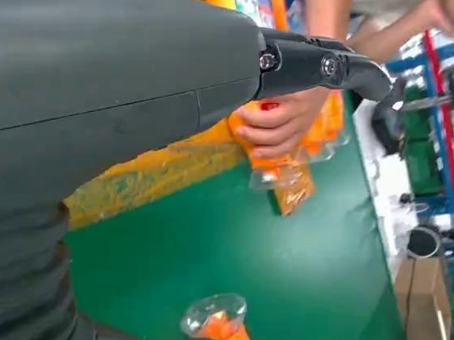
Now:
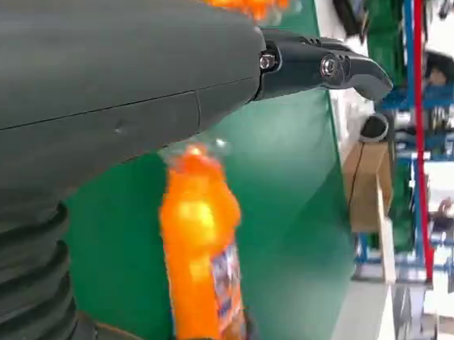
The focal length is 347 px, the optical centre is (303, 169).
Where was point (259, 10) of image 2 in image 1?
[313, 147]
